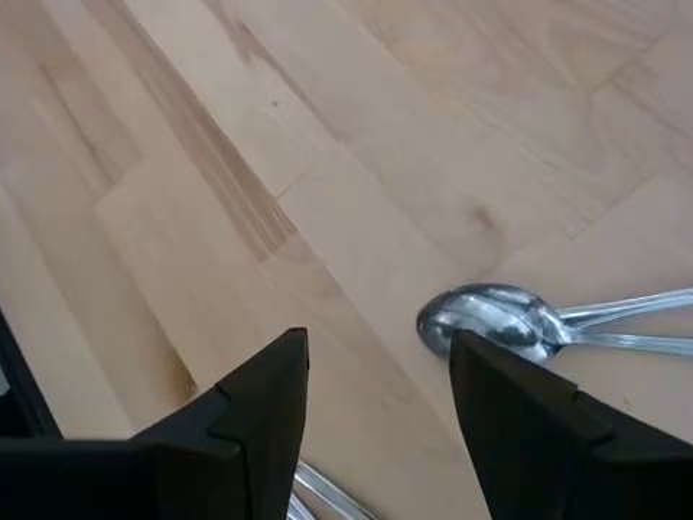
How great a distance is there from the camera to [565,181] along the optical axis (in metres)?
0.207

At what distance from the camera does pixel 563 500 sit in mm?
63

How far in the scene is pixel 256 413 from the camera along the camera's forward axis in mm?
64

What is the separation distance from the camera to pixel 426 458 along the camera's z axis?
20.9 centimetres

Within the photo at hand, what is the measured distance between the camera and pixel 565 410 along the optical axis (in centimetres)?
6.7

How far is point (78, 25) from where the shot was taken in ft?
0.985

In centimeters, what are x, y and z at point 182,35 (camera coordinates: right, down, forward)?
(-9.8, -13.4, 27.5)

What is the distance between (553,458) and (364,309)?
162mm

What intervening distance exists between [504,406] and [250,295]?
0.596 ft

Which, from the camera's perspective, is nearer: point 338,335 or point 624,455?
point 624,455

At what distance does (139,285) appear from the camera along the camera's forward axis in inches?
10.35

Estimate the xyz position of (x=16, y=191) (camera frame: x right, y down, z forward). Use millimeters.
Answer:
(-216, -45, 298)

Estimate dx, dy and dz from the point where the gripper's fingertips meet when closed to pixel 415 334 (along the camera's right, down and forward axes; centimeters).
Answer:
(2.3, 1.5, 10.8)

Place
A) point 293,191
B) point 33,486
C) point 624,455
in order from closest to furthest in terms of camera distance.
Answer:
point 33,486, point 624,455, point 293,191

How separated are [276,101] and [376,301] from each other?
0.121 m

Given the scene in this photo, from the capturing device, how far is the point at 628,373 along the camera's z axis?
191mm

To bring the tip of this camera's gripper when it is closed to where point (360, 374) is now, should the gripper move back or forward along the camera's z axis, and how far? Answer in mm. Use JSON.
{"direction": "forward", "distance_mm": 113}

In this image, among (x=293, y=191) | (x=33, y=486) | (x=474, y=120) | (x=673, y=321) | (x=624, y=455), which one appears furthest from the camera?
(x=293, y=191)

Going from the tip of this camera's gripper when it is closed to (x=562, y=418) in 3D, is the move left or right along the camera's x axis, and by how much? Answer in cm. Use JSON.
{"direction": "right", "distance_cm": 2.2}

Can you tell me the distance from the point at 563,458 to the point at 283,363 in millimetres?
46

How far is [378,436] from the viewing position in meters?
0.216

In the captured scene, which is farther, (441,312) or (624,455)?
(441,312)

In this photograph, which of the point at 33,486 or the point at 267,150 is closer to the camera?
the point at 33,486

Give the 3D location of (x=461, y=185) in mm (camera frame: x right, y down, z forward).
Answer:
(53, -35, 220)

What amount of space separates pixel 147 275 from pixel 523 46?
22.8 centimetres

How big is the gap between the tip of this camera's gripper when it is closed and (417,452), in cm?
12.4

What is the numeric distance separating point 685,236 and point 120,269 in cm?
28.1
